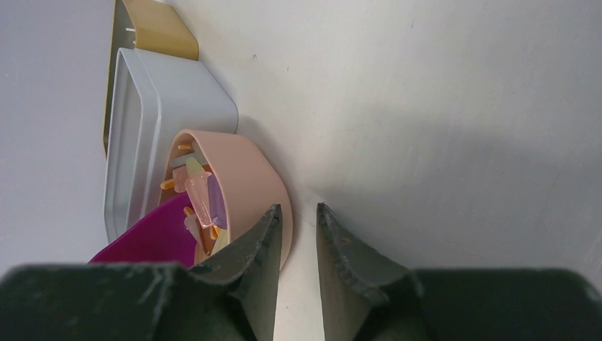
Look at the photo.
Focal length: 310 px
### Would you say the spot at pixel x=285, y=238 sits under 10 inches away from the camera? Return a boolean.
True

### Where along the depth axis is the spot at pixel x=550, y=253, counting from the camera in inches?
Roughly 3.3 inches.

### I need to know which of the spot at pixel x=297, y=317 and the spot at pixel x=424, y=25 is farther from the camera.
The spot at pixel x=297, y=317.

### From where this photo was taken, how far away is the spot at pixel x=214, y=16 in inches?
Roughly 9.8 inches.

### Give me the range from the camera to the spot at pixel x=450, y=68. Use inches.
Roughly 4.1 inches.

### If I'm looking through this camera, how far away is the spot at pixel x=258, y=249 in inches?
Roughly 3.5 inches.

